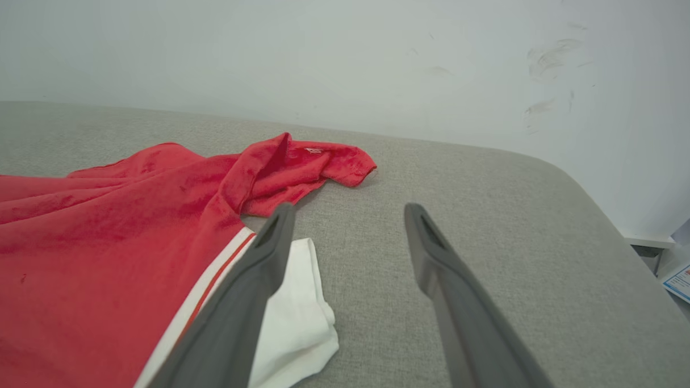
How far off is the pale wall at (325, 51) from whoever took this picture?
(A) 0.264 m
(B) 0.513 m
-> B
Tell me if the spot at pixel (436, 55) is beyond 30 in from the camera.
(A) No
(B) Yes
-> A
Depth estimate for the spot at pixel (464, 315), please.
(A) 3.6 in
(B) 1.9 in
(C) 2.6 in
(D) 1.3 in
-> C
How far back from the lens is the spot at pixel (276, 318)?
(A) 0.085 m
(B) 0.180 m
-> B
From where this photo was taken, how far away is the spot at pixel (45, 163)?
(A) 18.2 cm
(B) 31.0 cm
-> B
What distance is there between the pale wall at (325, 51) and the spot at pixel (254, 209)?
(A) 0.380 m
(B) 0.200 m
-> A
